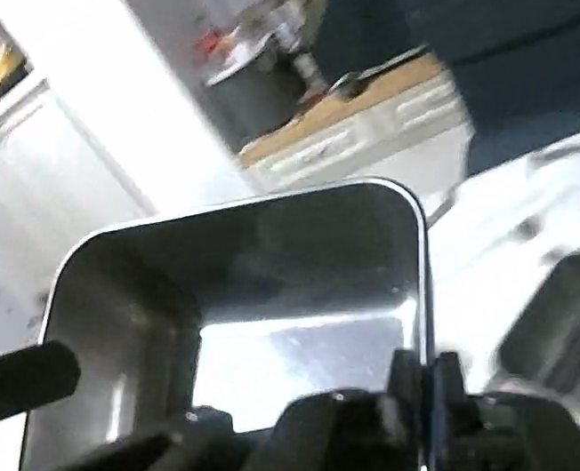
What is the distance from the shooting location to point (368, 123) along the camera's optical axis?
7.215ft

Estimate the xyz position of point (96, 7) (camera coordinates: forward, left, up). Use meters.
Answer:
(2.054, 0.668, 0.738)

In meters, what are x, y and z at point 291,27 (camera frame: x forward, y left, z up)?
(2.179, 0.011, 0.700)

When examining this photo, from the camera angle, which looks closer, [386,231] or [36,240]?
[386,231]

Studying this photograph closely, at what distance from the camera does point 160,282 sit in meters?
0.227

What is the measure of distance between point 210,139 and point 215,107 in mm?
118

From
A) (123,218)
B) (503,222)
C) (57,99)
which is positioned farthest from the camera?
(123,218)

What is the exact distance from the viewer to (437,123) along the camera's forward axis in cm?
215.5

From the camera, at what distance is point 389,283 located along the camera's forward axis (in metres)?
0.201

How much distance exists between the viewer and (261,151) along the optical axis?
2.332m

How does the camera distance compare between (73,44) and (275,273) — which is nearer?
(275,273)

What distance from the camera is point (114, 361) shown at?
21.5 cm

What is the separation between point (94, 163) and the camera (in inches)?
97.78

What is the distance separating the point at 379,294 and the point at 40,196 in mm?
2655

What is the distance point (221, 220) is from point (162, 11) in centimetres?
220.9

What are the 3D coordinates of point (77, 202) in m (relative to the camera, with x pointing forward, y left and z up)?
(2.615, 0.873, 0.129)

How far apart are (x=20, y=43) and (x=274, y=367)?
2.303 meters

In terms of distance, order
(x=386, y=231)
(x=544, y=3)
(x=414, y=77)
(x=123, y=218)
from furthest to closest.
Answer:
(x=123, y=218)
(x=414, y=77)
(x=544, y=3)
(x=386, y=231)

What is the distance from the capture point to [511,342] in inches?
14.36

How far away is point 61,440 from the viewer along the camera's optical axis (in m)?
0.189

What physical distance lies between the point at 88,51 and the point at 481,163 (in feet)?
5.018

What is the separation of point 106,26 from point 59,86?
0.322 m
